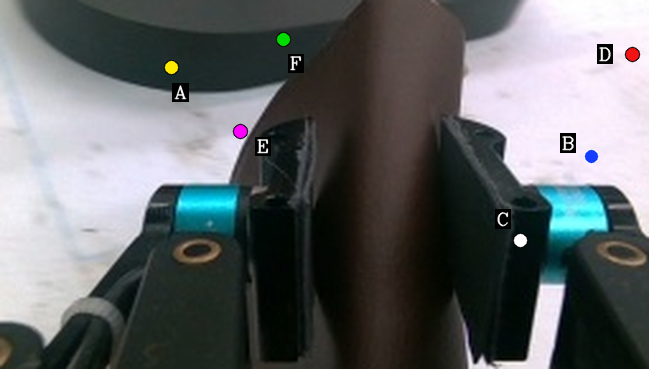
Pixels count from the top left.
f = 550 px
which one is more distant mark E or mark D mark D
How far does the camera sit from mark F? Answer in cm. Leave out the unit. 22.0
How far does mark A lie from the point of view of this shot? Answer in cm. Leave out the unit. 21.3
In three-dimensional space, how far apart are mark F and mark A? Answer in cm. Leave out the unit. 4.5
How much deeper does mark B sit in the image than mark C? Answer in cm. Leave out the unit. 18.6
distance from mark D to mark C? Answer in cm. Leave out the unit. 32.8
